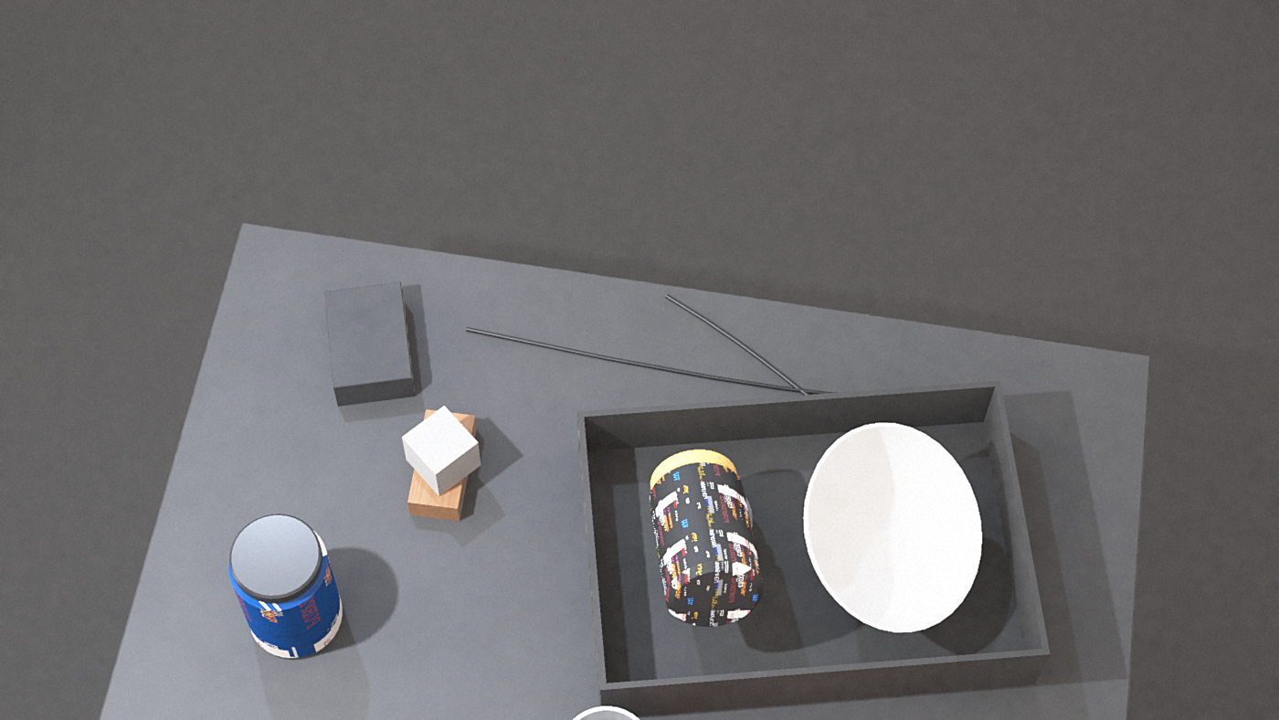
[INFO] the jar @ (704, 539) observed depth: 184 cm.
[INFO] further back: the point at (868, 307) or the point at (905, 664): The point at (868, 307).
[INFO] the box @ (369, 344) depth value: 205 cm.
[INFO] the bowl @ (893, 527) z-depth: 195 cm.
[INFO] nearer the camera, the point at (355, 286) or the point at (806, 234): The point at (355, 286).
[INFO] camera range to the point at (137, 321): 290 cm.
[INFO] camera range to the point at (263, 403): 206 cm.
[INFO] 3D dist the box @ (369, 344) to the jar @ (704, 539): 40 cm.
